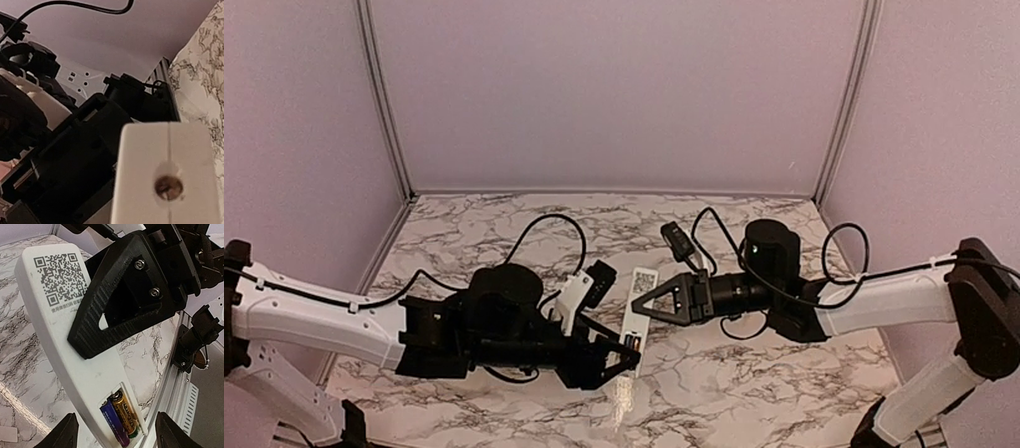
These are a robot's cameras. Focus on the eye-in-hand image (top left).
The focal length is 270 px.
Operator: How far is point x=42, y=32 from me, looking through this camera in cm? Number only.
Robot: 70.9
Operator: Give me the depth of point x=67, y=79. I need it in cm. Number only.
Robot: 51.6
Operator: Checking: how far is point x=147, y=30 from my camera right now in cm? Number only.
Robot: 68.4
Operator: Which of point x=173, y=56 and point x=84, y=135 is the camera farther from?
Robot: point x=173, y=56
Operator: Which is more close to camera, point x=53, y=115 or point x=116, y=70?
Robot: point x=53, y=115
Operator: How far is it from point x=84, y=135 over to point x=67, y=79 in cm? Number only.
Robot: 36.3
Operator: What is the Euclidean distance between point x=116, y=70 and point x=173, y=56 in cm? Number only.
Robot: 16.3
